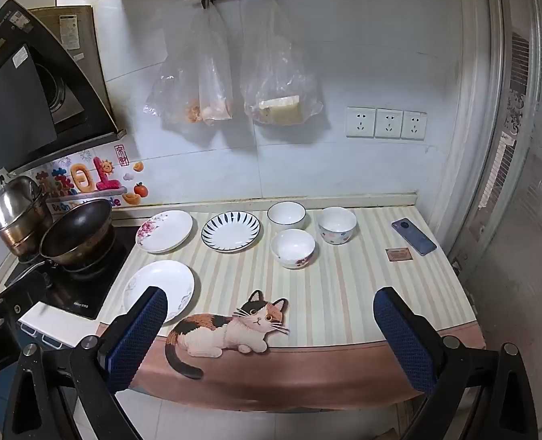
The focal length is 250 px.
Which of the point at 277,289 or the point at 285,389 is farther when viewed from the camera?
the point at 277,289

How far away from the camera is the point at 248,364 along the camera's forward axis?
441 millimetres

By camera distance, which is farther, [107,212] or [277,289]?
[107,212]

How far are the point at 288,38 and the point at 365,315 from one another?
64.5 cm

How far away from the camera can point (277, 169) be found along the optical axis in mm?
759

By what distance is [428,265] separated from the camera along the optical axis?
583 mm

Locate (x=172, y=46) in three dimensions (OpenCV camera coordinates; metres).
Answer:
(-0.265, -0.465, 0.511)

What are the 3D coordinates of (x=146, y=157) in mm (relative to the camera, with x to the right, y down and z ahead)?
(-415, -207, 739)

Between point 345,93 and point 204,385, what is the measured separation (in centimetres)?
78.7

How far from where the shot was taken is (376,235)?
0.703 meters

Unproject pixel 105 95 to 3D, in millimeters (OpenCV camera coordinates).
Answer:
(-517, -386, 578)

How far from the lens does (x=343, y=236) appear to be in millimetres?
656

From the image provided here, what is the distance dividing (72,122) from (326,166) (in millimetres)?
834

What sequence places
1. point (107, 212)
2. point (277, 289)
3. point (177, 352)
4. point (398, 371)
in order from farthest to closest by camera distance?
point (107, 212) → point (277, 289) → point (177, 352) → point (398, 371)

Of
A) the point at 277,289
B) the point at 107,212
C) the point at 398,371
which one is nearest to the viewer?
the point at 398,371

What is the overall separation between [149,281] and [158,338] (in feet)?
0.611

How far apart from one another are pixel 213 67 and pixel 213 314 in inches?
22.84

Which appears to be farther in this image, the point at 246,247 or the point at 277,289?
the point at 246,247

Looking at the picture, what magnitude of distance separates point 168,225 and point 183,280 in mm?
284

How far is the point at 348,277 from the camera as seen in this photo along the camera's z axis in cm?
59.6

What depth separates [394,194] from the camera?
78.5 cm

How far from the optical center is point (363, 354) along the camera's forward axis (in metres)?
0.432

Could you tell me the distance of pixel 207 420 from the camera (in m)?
0.882
